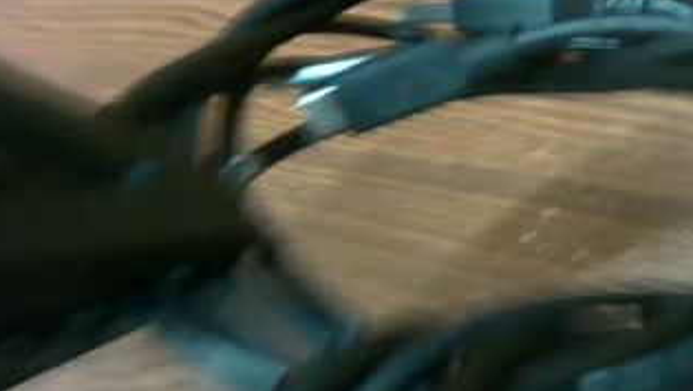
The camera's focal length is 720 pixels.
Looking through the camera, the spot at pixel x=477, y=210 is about 10.4 inches away.
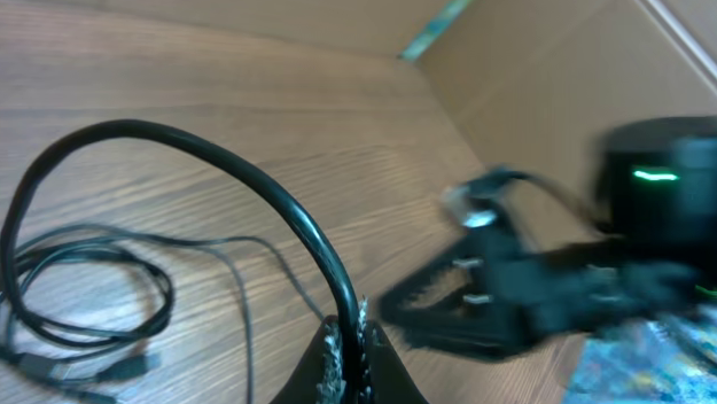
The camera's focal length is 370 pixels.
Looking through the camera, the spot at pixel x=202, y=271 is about 15.1 inches away.
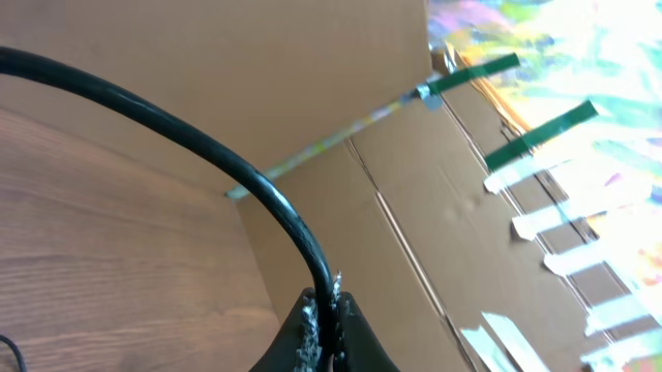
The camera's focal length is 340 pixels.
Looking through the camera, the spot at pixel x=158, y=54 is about 22.7 inches away.
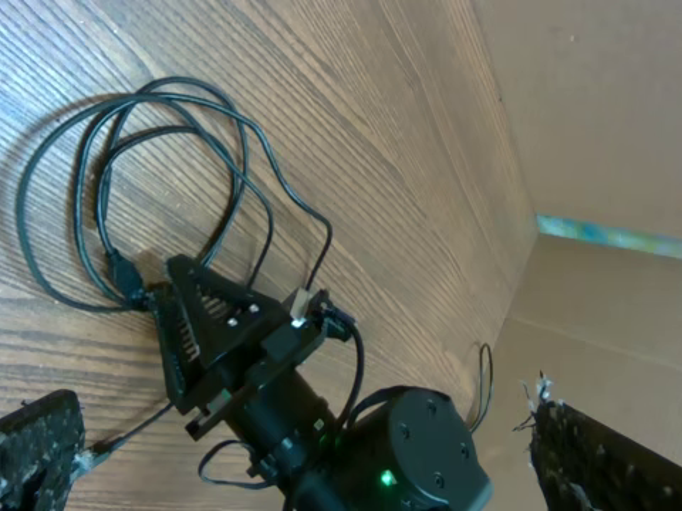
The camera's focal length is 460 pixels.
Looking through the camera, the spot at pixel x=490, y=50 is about 26.1 inches away.
